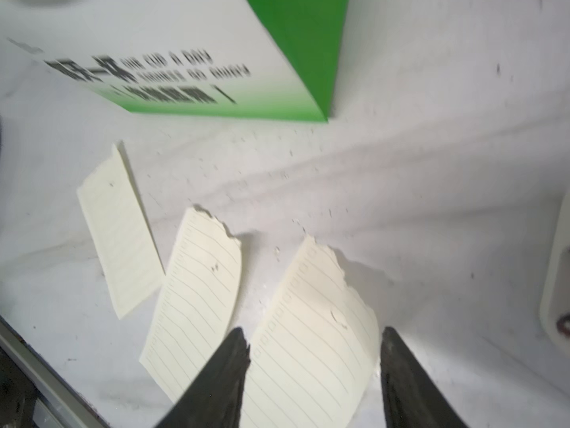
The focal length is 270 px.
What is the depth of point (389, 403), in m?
0.084
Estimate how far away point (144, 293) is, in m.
0.222
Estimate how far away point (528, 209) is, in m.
0.119
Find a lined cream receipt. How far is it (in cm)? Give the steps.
Location: (197, 296)
Endpoints: (168, 396), (219, 222)
Apparent size = √((219 - 168)² + (396 - 222)²) = 181 px
Actual size ≈ 13.1 cm
Depth = focal length × actual size / apparent size = 270 × 13.1 / 181 = 19.5 cm
